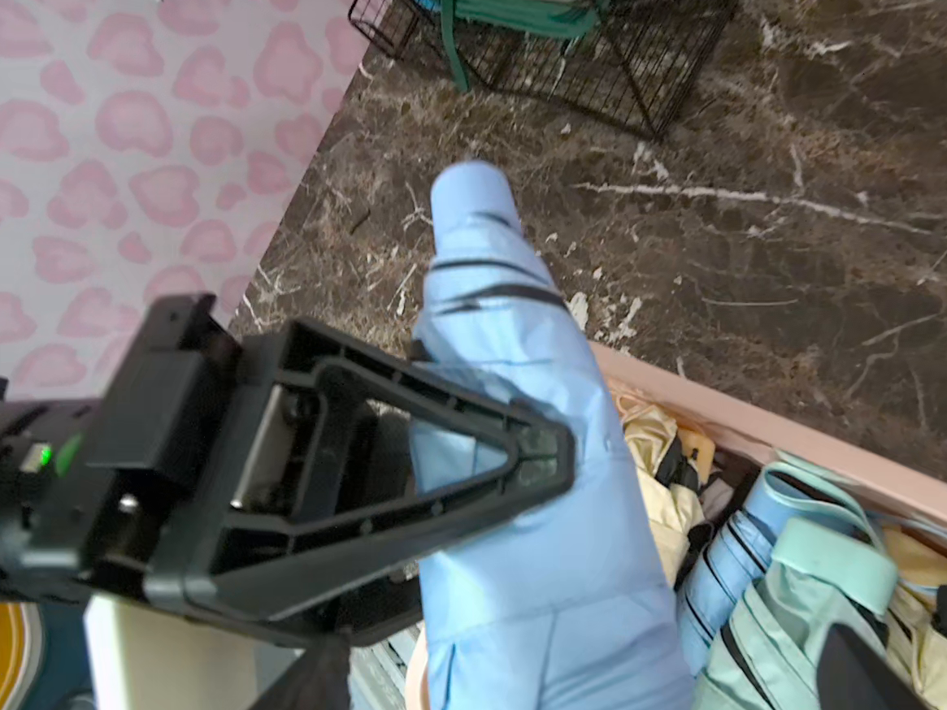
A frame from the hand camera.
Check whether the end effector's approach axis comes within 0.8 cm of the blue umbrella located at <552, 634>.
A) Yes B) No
B
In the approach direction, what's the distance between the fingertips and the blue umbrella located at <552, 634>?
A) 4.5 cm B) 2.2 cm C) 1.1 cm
B
